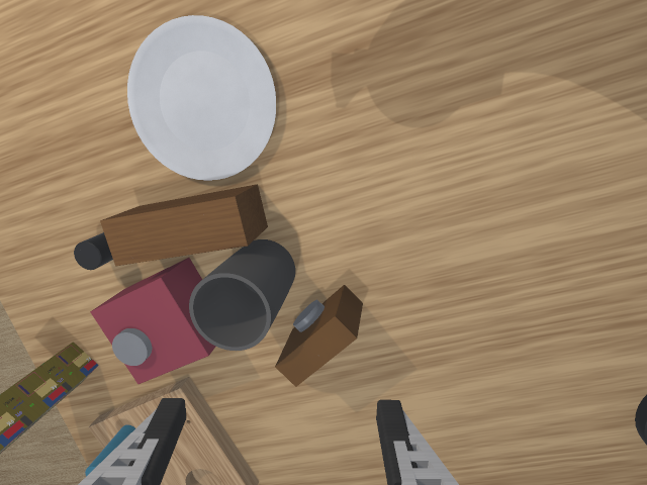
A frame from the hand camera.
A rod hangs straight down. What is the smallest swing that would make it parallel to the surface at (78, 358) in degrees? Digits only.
0
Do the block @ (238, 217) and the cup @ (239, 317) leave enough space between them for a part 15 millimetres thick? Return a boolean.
false
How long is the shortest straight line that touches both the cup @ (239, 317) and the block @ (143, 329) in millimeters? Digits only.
34
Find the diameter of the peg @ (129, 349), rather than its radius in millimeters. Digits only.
36
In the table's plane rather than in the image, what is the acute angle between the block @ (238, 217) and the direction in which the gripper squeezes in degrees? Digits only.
13
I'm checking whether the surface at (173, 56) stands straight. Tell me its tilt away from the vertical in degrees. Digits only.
73
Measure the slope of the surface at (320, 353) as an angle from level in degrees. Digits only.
0
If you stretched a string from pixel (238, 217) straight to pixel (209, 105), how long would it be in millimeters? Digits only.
115
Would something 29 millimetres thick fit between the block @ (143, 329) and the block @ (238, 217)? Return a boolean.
false
